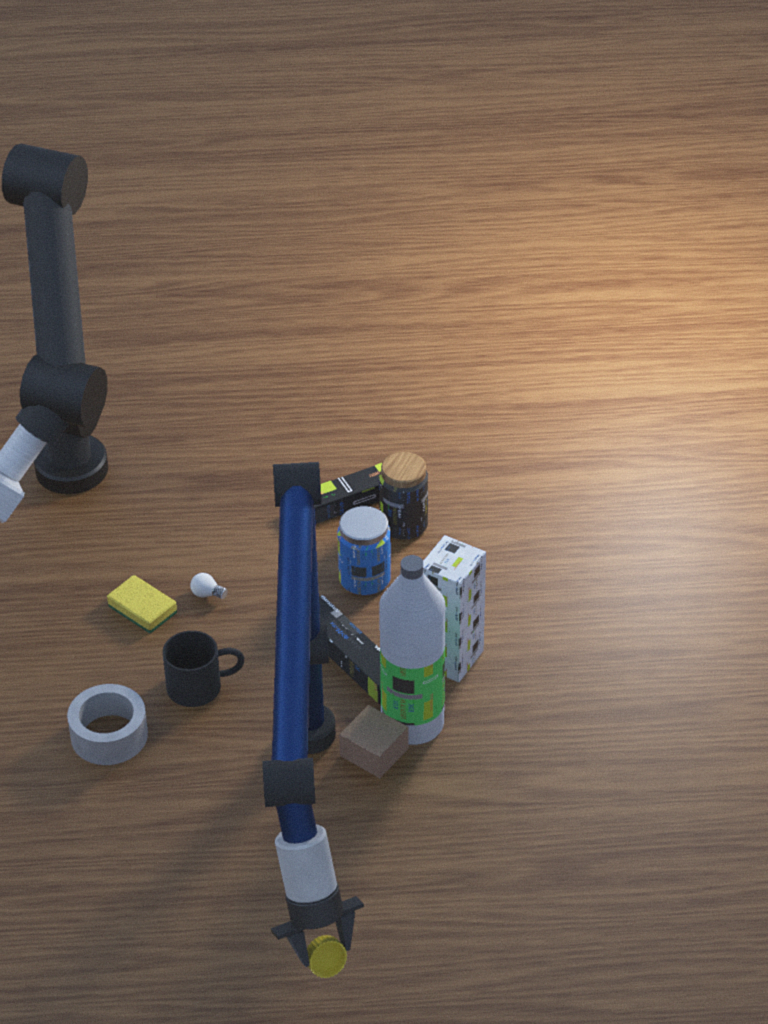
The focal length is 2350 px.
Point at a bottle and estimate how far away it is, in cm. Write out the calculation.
Location: (413, 652)
Edge pixels: (380, 650), (444, 650)
Size in pixels = 444 - 380 = 64 px
Actual size ~ 8.6 cm
Depth = focal length * actual size / size in pixels = 2350 * 8.6 / 64 = 315.8 cm
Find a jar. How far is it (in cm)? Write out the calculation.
Location: (404, 494)
Edge pixels: (403, 452), (403, 539)
Size in pixels = 539 - 452 = 87 px
Actual size ~ 13.4 cm
Depth = focal length * actual size / size in pixels = 2350 * 13.4 / 87 = 362.0 cm
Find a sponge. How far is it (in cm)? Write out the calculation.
Location: (142, 604)
Edge pixels: (131, 620), (152, 587)
Size in pixels = sqrt((152 - 131)**2 + (620 - 587)**2) = 39 px
Actual size ~ 6.0 cm
Depth = focal length * actual size / size in pixels = 2350 * 6.0 / 39 = 361.5 cm
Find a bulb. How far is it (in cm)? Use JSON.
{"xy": [207, 586], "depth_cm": 344.5}
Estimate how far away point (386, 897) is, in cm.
306.7
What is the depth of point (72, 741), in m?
3.25
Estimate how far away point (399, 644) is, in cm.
312.3
